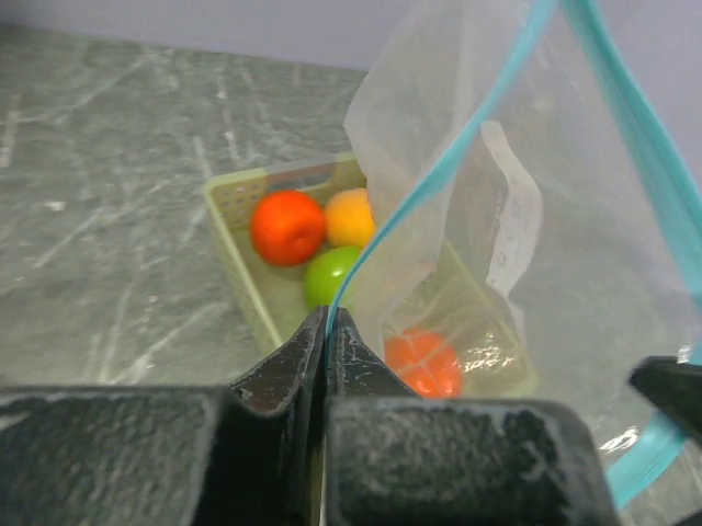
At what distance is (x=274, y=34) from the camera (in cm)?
60.7

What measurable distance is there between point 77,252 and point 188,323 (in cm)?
12.2

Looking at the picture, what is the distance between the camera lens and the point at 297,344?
4.24 inches

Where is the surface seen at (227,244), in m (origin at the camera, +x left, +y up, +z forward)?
(0.102, 0.018, 0.360)

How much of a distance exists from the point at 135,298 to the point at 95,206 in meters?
0.111

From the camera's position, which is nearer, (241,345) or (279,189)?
(241,345)

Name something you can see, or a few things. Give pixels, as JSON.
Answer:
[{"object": "crinkly clear zip-top bag", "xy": [461, 252]}]

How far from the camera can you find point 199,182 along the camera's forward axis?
0.479m

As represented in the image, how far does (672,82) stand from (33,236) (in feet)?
2.874

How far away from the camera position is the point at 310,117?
0.596 meters

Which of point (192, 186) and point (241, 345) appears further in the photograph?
point (192, 186)

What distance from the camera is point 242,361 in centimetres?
39.3

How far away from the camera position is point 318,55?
2.150ft

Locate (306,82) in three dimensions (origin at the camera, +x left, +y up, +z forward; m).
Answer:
(0.064, 0.271, 0.633)

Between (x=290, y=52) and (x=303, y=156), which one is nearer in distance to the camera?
(x=303, y=156)

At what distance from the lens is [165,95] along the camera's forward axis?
0.529 meters

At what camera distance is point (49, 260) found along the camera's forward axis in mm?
381

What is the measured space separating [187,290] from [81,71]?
31.7 cm
